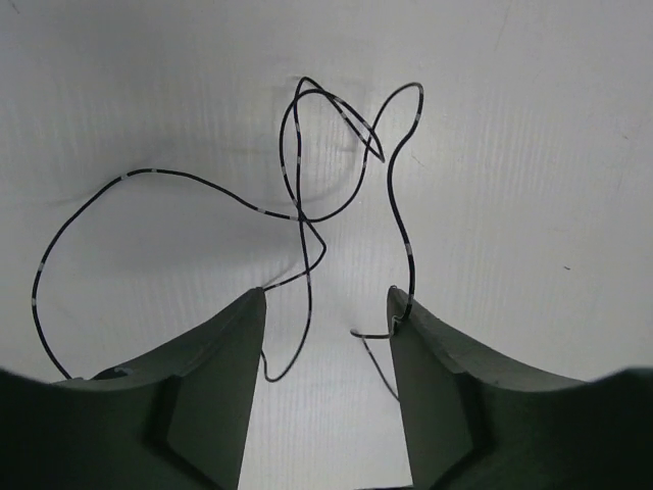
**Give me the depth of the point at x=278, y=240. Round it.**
That's 7 inches.

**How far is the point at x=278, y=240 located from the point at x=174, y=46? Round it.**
roughly 4 inches

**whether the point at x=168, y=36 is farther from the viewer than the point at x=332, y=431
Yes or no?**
No

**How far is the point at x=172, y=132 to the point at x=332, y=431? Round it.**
About 7 inches, straight-line.

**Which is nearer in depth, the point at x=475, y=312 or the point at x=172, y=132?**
The point at x=172, y=132 is closest.

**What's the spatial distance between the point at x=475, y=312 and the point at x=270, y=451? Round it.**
Close to 6 inches.

